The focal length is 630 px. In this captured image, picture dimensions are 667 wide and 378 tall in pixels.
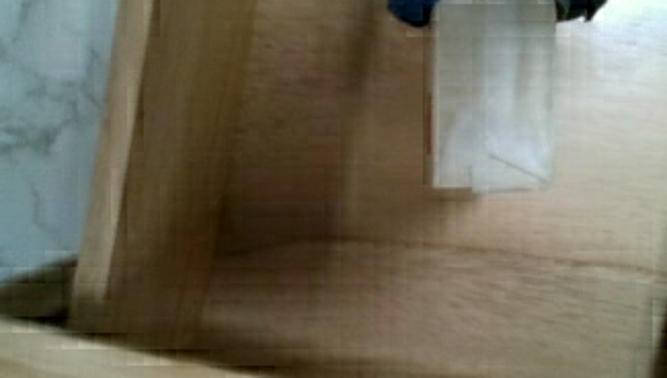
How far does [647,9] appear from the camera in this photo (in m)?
0.21

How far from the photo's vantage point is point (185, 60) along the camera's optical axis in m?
0.17

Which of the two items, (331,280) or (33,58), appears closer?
(331,280)

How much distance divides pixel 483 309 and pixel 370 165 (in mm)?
66

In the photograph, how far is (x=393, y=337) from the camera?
0.23 meters

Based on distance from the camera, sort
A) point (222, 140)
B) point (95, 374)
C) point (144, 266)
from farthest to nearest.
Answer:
point (222, 140) → point (144, 266) → point (95, 374)

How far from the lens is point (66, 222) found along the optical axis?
280 millimetres

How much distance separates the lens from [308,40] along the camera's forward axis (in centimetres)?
22.8

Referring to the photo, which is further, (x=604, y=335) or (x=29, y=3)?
(x=29, y=3)

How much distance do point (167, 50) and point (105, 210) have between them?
43mm

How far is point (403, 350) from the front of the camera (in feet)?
0.77

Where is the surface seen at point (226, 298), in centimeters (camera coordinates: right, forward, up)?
(-4.0, 24.1, -4.1)

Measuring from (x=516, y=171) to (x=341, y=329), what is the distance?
10.4cm

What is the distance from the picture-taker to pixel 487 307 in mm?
229

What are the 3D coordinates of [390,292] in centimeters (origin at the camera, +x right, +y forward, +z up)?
(2.1, 23.3, -3.8)

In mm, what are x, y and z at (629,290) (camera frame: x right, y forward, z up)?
(104, 221, -36)

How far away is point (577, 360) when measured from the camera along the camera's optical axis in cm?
22.5

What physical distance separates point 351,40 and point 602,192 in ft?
0.34

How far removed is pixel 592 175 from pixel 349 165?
0.09m

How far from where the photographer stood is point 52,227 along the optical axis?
28.2 centimetres

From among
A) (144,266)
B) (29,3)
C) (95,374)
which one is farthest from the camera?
(29,3)

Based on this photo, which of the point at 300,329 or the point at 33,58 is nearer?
the point at 300,329

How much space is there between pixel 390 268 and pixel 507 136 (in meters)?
0.09
